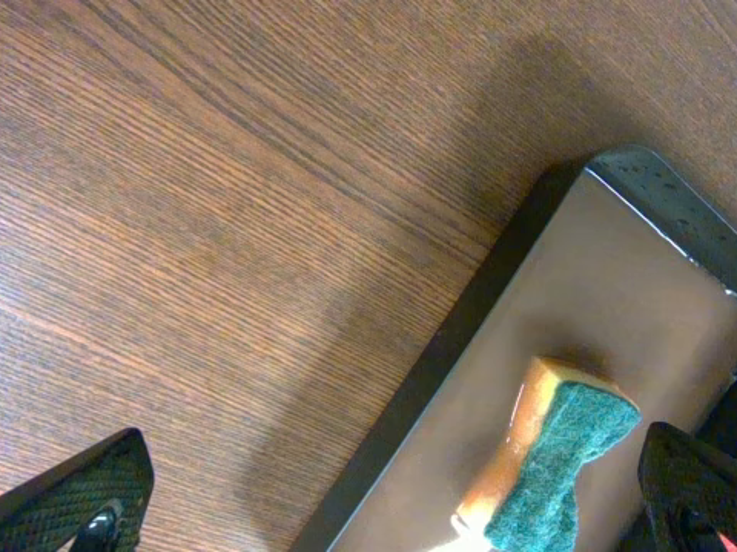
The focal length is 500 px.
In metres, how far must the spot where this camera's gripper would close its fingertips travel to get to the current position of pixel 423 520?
0.18

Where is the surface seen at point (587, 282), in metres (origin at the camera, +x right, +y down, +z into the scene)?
(0.110, 0.003, 0.243)

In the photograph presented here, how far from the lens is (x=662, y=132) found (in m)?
0.24

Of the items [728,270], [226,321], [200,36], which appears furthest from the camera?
[728,270]

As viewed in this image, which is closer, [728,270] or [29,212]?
[29,212]

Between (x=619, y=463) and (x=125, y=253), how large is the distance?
272 mm

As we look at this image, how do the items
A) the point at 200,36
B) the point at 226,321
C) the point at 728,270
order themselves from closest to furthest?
1. the point at 200,36
2. the point at 226,321
3. the point at 728,270

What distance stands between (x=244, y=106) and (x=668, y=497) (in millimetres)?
187

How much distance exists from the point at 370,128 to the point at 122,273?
0.382 ft

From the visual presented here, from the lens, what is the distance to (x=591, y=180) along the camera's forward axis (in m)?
0.23

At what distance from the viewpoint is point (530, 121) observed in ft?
0.73

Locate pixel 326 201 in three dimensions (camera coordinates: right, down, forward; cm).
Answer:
(-1.7, -3.2, 21.3)

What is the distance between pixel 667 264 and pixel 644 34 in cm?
11.4

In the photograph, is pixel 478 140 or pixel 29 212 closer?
pixel 29 212

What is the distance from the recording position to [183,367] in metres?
0.22

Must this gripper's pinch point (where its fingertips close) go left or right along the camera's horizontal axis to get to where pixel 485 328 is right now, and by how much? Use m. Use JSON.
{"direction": "right", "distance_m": 0.052}

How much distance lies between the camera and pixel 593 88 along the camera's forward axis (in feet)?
0.74

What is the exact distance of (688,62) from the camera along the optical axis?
23.2 centimetres

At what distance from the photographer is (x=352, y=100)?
0.677ft

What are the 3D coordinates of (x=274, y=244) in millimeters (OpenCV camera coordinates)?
(-39, -13, 213)

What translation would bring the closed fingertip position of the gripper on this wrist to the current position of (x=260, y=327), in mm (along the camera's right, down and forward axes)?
(-52, -12, 124)

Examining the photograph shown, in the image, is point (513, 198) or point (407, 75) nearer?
point (407, 75)

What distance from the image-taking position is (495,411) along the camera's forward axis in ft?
0.81

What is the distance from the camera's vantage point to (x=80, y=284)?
0.663ft

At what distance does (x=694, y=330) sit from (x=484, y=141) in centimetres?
16.2

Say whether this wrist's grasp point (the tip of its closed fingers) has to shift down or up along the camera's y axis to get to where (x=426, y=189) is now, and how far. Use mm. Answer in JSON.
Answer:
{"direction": "up", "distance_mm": 72}

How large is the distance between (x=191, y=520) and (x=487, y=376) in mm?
154
